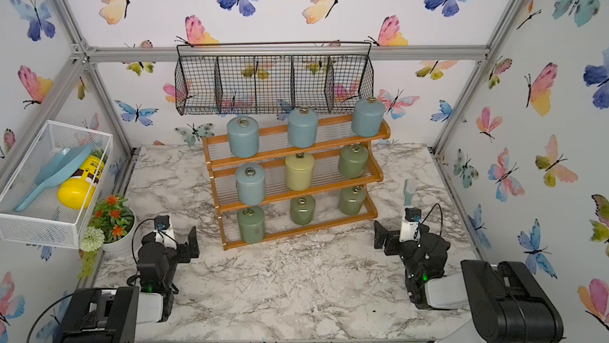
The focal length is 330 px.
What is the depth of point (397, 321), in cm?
84.7
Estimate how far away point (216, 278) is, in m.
0.922
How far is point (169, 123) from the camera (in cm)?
118.8
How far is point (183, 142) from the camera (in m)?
1.247
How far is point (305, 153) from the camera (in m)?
0.886
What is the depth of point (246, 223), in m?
0.918
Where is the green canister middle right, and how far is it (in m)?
(352, 160), 0.910 m
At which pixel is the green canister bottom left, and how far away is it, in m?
(251, 218), 0.923 m
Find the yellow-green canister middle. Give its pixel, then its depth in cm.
(299, 167), 86.7 cm
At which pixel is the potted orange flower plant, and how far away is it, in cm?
(112, 230), 86.4 cm
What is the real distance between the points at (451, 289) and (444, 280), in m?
0.028
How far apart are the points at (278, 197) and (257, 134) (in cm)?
20.7
